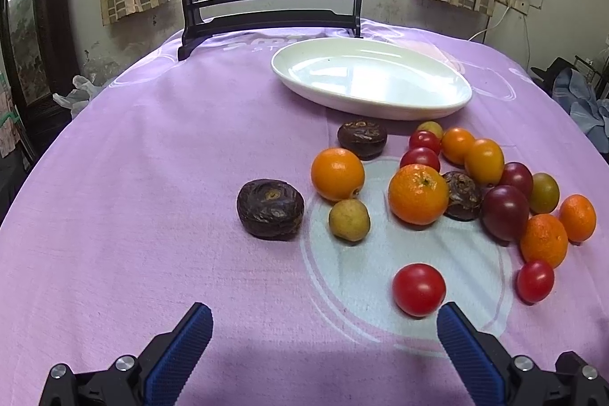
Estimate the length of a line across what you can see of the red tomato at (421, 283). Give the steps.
Physical span ≈ 3.0 cm
Opposite edges: (402, 311), (434, 267)
Apparent span = √((434 − 402)² + (311 − 267)²) = 54 px
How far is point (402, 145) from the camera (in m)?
0.245
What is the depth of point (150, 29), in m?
0.815
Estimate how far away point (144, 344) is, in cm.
13.0
